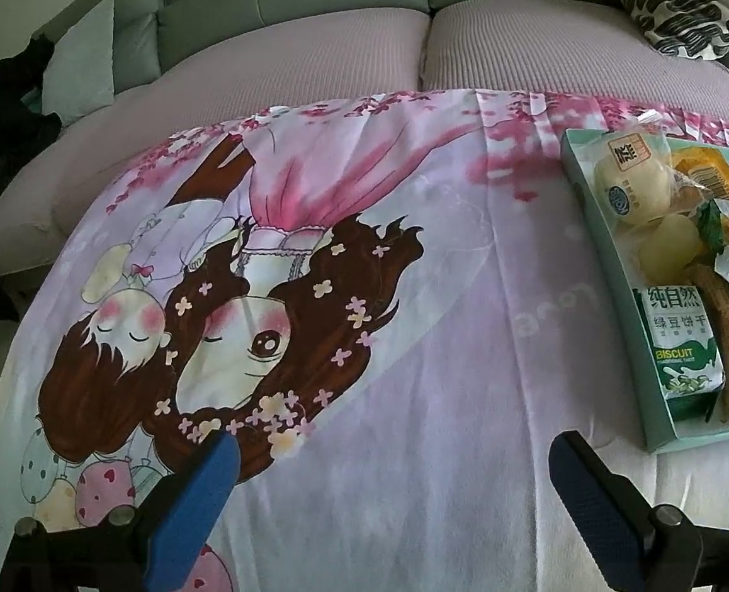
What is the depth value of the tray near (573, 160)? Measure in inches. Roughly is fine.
9

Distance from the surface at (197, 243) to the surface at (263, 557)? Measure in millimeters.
229

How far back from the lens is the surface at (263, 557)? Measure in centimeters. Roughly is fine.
15

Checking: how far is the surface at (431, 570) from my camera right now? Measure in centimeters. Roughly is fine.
13

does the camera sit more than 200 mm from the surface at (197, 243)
yes

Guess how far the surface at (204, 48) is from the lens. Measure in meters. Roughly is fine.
0.84

